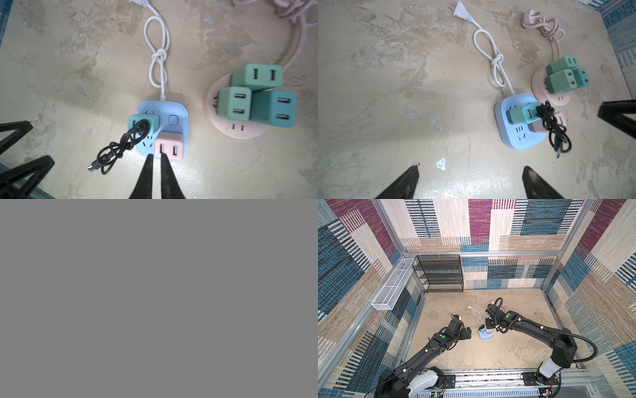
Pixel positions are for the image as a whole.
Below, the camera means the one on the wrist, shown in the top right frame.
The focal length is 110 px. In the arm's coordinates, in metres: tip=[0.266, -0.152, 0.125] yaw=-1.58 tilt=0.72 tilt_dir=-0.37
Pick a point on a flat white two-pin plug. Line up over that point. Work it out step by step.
Flat white two-pin plug: at (461, 11)
Spot straight below the gripper: (450, 139)
Offset right in the picture ≈ 0.015 m
Offset up in the picture ≈ 0.263 m
Picture right, in the arm's axes = (cos(yaw), sin(yaw)) = (cos(-1.58), sin(-1.58)) = (-0.009, -1.000)
Picture up, in the arm's axes = (-sin(yaw), cos(yaw)) = (1.000, -0.009)
Move = offset right × picture right + offset up × picture up = 0.015 × (-0.009, -1.000) + 0.263 × (1.000, -0.009) = (0.263, -0.017) m
Goal = tip + move = (0.266, -0.152) + (0.263, -0.017) = (0.529, -0.169) m
Distance to move = √(0.263² + (-0.017)²) = 0.264 m
Lined up before the move (within 0.02 m)? 0.264 ≥ 0.02, so no
